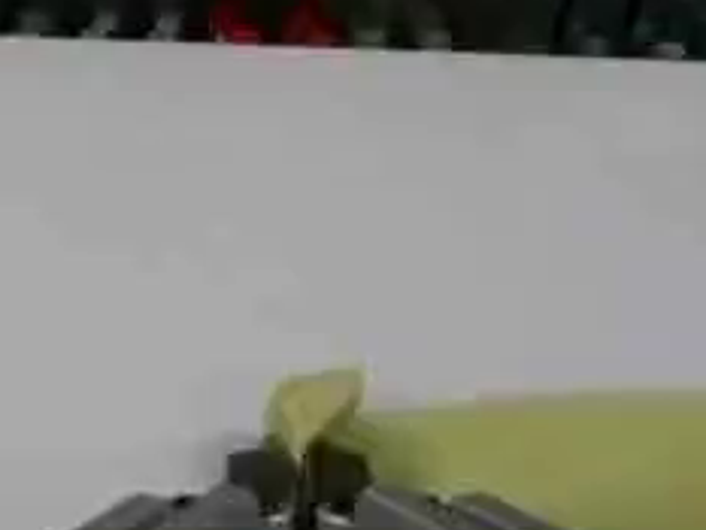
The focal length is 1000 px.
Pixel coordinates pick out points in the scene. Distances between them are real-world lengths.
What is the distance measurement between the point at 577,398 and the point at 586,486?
0.099 feet

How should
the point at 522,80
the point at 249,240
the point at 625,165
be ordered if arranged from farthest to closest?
the point at 522,80
the point at 625,165
the point at 249,240

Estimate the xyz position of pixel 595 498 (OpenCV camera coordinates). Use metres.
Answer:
(0.053, 0.052, 0.234)

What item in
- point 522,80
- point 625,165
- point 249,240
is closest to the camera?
point 249,240

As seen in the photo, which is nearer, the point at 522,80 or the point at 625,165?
the point at 625,165

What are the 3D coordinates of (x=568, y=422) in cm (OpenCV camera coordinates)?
(5.1, 3.8, 25.2)

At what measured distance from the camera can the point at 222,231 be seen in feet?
1.024

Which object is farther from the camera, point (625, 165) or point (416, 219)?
point (625, 165)

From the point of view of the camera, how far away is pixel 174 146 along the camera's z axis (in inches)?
14.20

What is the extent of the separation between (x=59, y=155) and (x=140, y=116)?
1.74 inches

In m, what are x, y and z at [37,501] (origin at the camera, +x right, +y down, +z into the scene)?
(-0.068, 0.050, 0.209)

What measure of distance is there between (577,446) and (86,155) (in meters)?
0.196

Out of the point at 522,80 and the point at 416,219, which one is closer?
the point at 416,219

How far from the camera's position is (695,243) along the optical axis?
34.0cm

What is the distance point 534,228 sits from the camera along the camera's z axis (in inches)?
13.25

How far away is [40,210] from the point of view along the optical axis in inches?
12.24

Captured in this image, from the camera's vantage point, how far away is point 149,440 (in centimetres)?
22.9

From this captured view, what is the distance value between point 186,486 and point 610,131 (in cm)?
25.8

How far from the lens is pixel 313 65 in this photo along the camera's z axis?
0.441 meters

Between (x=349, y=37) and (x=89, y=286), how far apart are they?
85.8 centimetres

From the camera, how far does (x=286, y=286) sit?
291 millimetres

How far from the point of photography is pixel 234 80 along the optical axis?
0.418m

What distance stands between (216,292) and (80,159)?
94mm
